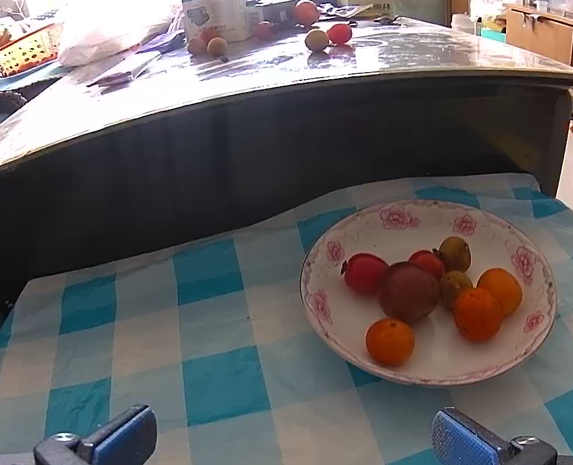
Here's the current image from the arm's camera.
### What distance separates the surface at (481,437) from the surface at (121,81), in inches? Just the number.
19.9

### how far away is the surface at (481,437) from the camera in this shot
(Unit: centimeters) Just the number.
9.8

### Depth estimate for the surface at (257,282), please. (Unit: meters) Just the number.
0.354

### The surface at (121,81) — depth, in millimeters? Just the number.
471

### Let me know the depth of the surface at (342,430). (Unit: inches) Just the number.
9.5

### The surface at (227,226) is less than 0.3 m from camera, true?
no

